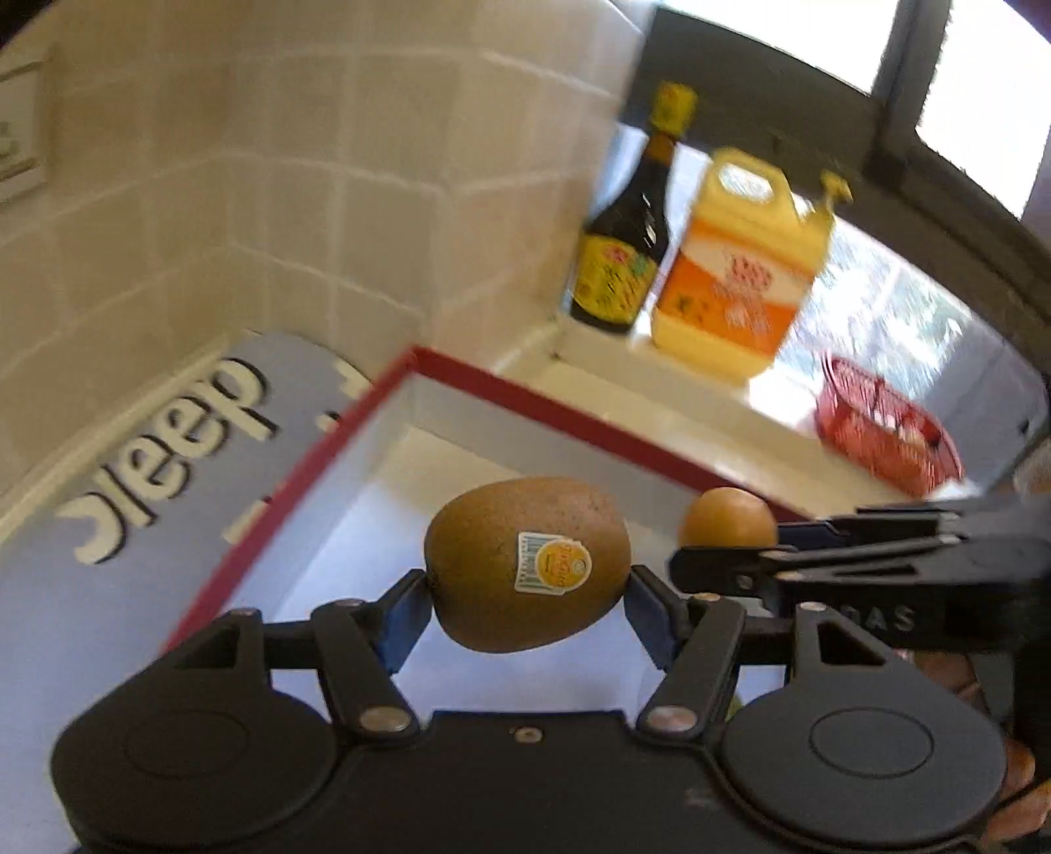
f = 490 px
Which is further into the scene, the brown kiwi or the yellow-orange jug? The yellow-orange jug
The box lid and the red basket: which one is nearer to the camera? The box lid
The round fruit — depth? About 18.0 centimetres
